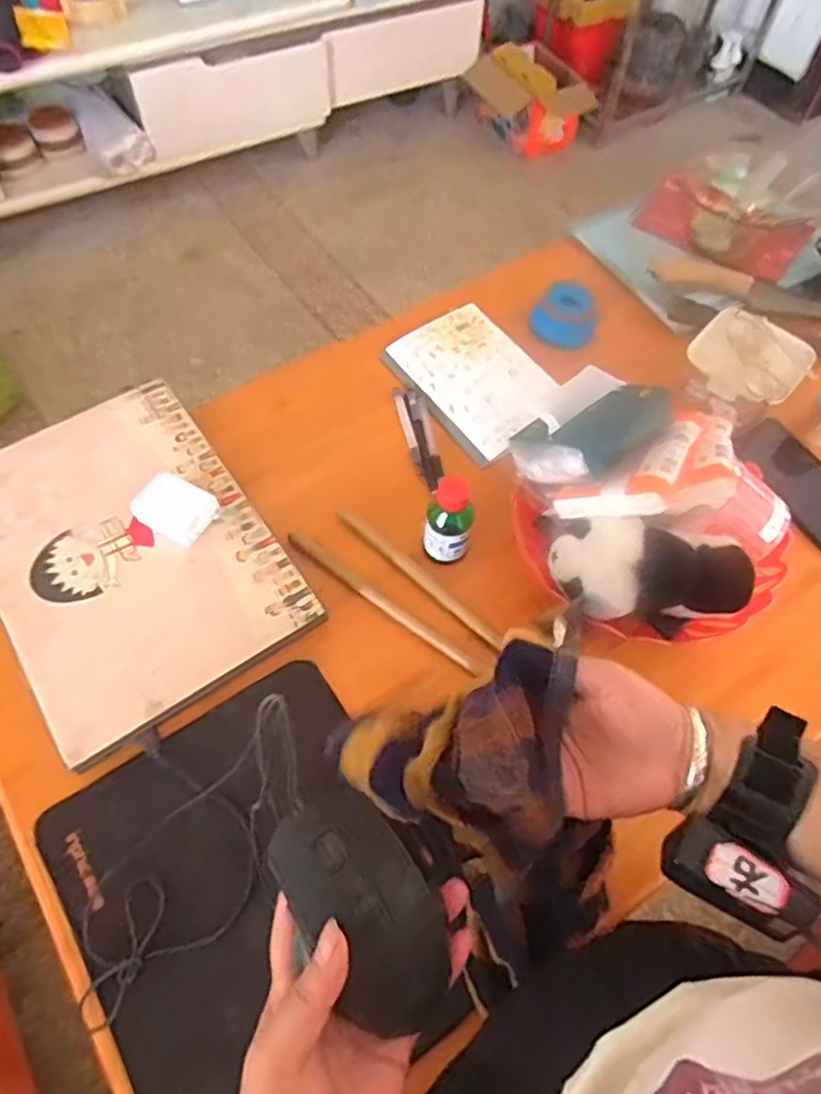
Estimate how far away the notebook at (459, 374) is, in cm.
76.6
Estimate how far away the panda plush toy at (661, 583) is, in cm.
55.4
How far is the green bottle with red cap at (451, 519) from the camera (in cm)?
61.5
